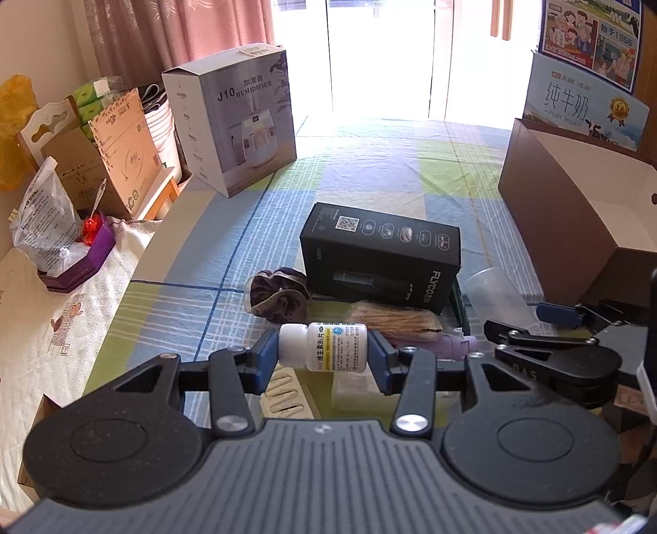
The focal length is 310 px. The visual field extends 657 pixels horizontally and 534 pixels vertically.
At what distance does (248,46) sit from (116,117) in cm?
80.6

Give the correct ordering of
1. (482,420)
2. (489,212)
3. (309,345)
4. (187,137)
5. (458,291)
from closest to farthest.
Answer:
(482,420) < (309,345) < (458,291) < (489,212) < (187,137)

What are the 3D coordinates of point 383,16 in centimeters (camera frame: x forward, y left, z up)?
(114.1, -30.4, 122.0)

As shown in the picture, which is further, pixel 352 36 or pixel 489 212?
pixel 352 36

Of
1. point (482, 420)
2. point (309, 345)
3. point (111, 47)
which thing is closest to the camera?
point (482, 420)

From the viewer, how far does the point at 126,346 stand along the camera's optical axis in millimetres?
260

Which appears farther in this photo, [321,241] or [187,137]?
[187,137]

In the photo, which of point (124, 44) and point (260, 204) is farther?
point (124, 44)

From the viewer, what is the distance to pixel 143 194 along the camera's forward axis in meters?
1.025

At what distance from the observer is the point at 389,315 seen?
9.24 inches

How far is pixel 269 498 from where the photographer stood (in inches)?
1.55

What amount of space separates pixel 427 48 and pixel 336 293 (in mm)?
1555

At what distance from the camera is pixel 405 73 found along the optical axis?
135.6 centimetres

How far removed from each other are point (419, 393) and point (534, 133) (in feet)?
1.377

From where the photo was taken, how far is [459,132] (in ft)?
1.738

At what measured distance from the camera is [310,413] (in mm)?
179

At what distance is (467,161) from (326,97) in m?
1.276

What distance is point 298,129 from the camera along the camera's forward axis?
1.799 ft

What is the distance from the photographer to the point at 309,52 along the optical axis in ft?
4.207

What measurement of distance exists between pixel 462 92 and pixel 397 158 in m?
1.335

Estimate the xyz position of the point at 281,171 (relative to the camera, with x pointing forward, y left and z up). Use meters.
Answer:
(0.447, 0.062, 0.136)

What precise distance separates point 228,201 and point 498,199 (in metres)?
0.385

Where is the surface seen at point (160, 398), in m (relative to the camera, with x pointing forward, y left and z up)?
(0.065, 0.042, -0.035)
